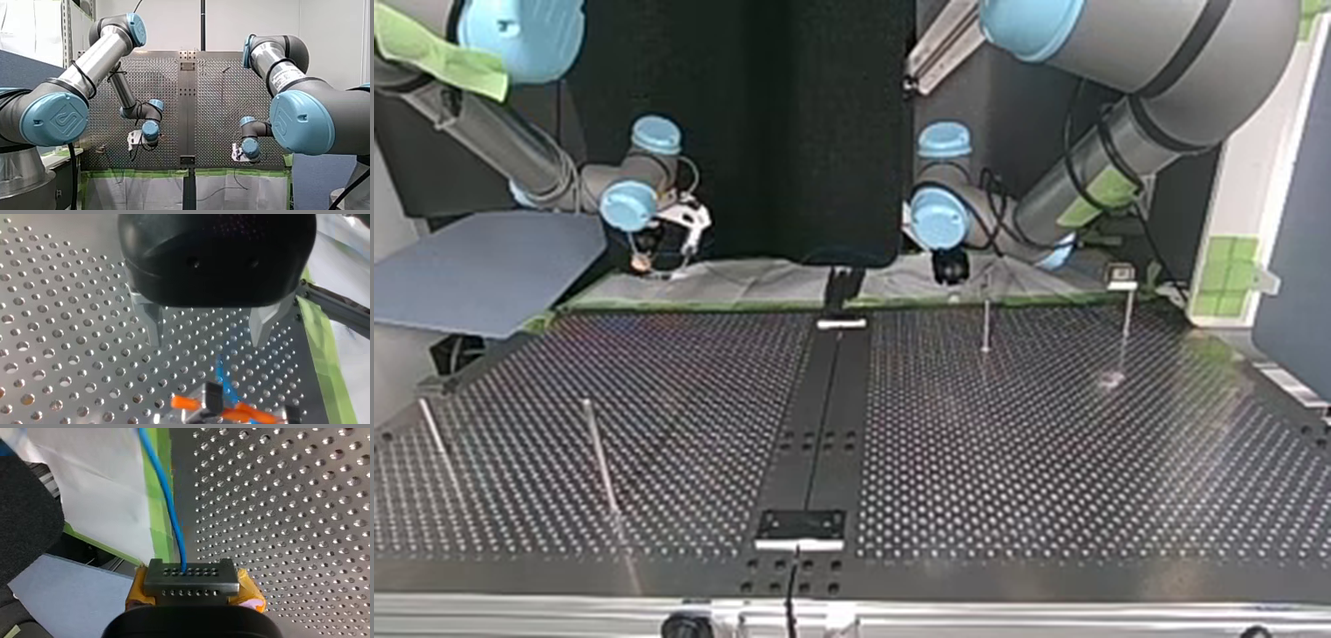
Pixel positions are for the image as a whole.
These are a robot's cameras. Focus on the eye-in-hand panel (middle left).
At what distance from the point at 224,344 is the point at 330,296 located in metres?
0.287

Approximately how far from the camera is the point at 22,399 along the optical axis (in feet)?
0.641

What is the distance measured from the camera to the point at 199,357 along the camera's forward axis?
0.282 meters

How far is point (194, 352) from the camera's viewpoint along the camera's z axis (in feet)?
0.928

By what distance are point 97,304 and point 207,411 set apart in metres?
0.224

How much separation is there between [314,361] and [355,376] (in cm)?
7.5

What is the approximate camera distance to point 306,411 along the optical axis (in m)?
0.304

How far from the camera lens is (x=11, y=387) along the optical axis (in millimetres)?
196

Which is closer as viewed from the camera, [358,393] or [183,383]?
[183,383]

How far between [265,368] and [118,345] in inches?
6.75

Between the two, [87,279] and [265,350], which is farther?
[265,350]

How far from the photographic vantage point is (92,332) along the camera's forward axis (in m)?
0.246

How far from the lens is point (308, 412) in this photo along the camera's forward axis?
0.304m

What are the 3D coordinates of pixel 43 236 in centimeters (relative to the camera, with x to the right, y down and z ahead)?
(-15.3, -9.6, 28.2)

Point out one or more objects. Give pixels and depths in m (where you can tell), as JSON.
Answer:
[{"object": "perforated table", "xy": [65, 345], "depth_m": 0.230}, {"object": "blue cable", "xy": [221, 373]}]

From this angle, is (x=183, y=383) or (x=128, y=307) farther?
(x=128, y=307)

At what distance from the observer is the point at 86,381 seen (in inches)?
8.70

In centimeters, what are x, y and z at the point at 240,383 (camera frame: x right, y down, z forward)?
(5.6, 6.0, 28.6)
